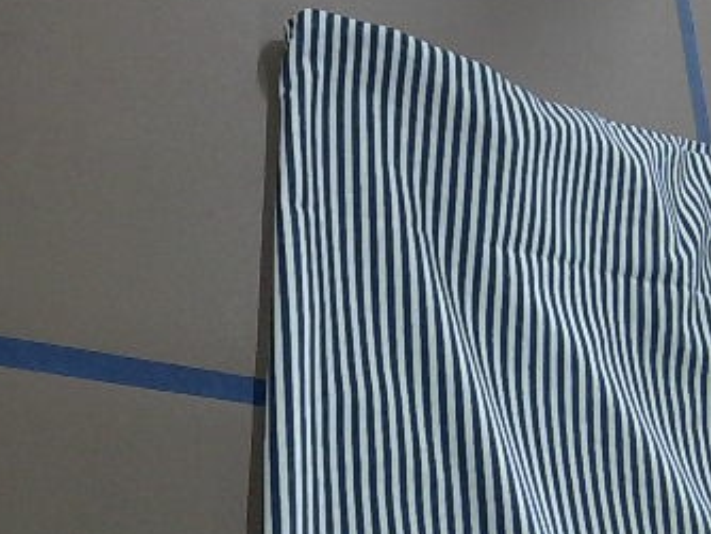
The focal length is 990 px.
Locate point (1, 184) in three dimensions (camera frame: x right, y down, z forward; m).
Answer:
(-0.124, -0.029, 0.337)

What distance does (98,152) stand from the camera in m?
0.359

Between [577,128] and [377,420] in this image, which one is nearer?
[377,420]

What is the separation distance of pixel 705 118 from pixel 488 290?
0.190 meters

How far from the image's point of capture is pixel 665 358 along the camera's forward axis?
17.80 inches

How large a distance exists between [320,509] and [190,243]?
0.350ft

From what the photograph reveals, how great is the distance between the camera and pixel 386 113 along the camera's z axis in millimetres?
420

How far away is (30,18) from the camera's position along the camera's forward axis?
1.195 ft

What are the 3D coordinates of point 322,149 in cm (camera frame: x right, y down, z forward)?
(-1.4, -4.8, 40.4)

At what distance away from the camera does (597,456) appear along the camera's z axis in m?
0.416

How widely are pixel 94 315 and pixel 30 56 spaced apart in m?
0.103

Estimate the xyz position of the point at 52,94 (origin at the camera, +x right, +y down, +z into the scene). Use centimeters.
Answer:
(-11.2, -6.4, 35.8)

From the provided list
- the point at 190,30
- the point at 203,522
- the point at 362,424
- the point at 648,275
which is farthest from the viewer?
the point at 648,275

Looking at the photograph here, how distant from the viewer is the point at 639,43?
526mm

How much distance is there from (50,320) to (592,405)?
8.87 inches

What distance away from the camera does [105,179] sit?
1.172ft

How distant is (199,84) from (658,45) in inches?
10.51

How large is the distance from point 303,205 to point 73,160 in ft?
0.300

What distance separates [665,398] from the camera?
17.56 inches

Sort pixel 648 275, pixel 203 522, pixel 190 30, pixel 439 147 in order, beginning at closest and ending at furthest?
pixel 203 522 < pixel 190 30 < pixel 439 147 < pixel 648 275

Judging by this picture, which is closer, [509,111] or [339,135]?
[339,135]

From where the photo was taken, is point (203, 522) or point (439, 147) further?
point (439, 147)

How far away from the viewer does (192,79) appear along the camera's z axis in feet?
1.279
